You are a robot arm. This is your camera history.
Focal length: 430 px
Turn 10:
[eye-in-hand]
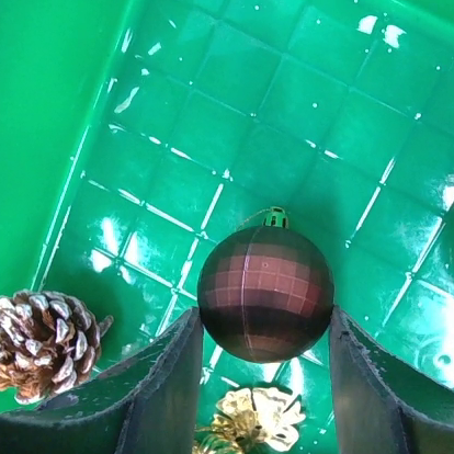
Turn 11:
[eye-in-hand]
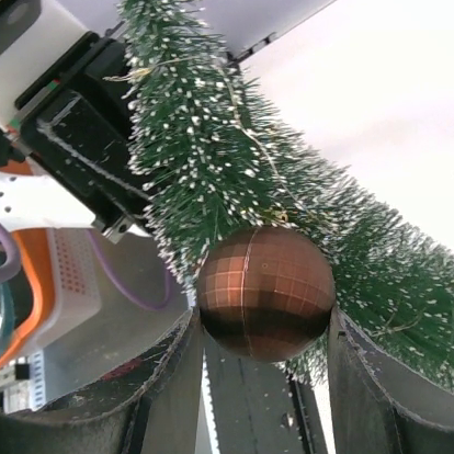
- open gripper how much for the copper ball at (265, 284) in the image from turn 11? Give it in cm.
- 4.5cm.
